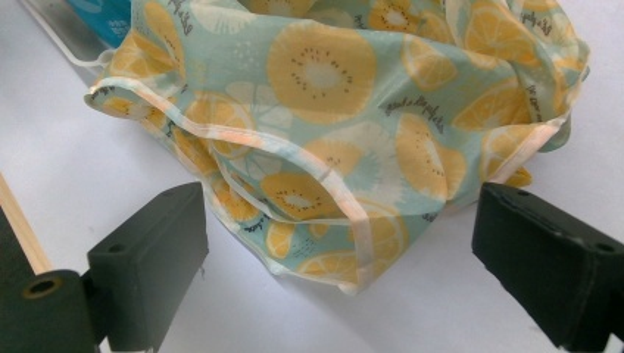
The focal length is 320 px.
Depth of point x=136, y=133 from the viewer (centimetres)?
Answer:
27.1 centimetres
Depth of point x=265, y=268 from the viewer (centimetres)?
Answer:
21.8 centimetres
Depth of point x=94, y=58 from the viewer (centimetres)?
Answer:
30.9 centimetres
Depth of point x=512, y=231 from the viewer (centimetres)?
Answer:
8.0 centimetres
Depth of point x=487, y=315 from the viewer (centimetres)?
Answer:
19.2 centimetres
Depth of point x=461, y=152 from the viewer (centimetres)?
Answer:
15.1 centimetres
